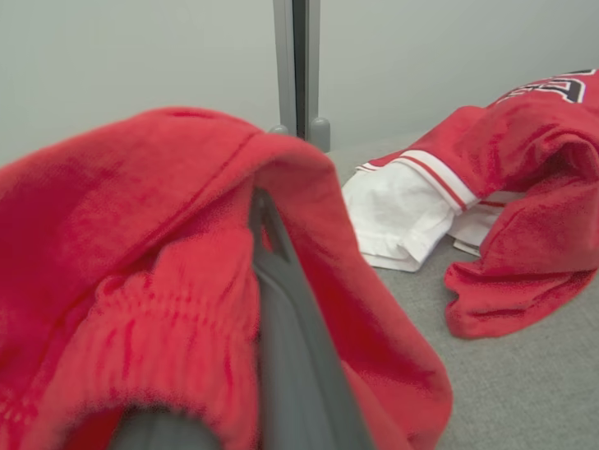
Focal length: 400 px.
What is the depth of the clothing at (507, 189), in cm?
28.2
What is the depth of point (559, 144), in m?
0.221
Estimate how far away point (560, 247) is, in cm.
23.0
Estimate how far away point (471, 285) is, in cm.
25.6
